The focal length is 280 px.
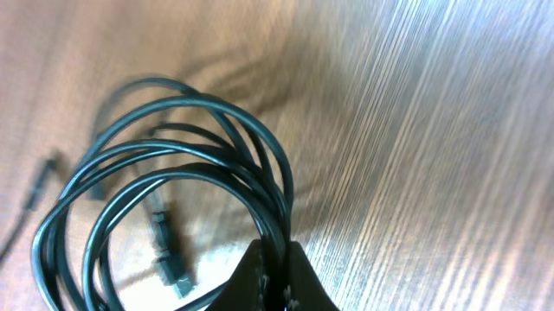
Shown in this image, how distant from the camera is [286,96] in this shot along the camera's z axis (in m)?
0.164

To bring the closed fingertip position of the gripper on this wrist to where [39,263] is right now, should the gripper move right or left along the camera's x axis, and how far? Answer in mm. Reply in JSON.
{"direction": "left", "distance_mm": 106}

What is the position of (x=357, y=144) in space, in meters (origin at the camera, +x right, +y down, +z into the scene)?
(0.044, -0.006, 0.156)

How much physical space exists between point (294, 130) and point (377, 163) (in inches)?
1.95

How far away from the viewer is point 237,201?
6.59 inches

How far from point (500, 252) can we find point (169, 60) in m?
0.217

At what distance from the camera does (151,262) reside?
177 millimetres

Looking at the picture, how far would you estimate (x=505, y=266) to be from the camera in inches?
5.54

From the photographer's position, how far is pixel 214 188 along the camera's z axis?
17.0 cm

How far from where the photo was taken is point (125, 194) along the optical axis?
0.124 m

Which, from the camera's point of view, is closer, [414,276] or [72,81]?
[414,276]

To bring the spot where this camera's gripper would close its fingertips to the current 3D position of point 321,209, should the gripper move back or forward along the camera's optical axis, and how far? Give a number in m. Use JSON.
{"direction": "forward", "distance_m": 0.063}

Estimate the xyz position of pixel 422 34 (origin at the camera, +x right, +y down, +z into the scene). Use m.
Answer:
(0.079, -0.066, 0.152)

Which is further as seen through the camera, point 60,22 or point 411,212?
point 60,22

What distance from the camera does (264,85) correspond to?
0.548 ft

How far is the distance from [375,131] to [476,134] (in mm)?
51

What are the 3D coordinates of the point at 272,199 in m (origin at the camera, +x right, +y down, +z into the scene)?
(-0.002, 0.016, 0.101)

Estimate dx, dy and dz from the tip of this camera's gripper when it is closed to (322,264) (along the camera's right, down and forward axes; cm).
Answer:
(2.6, 2.7, 6.2)

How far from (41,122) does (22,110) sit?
1.9 cm

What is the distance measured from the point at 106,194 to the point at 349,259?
159mm

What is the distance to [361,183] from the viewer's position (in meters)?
0.155

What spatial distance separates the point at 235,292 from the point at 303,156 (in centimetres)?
10.8

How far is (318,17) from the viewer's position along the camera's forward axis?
0.533ft

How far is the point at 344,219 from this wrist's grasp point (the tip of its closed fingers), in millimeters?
72
